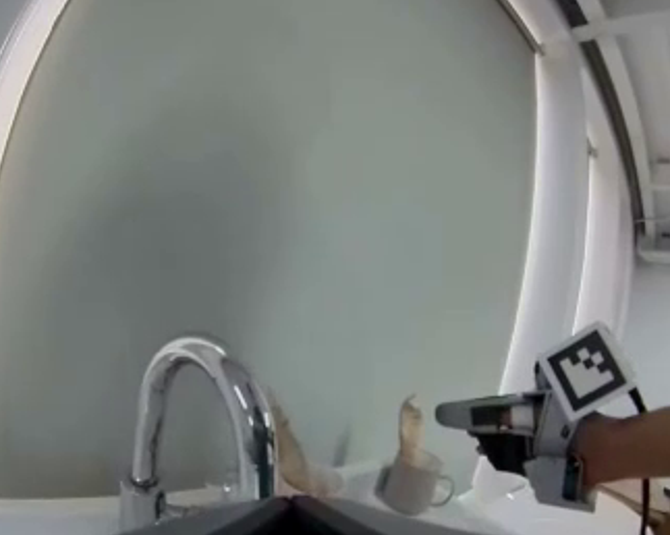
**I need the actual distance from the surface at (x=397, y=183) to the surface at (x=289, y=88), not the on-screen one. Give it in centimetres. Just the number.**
29.8

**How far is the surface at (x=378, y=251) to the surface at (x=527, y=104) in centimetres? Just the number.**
121.0

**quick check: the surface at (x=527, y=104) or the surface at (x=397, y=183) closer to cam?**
surface at (x=397, y=183)

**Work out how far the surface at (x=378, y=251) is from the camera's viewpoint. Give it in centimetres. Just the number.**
66.7

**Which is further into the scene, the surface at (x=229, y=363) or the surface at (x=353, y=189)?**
surface at (x=353, y=189)

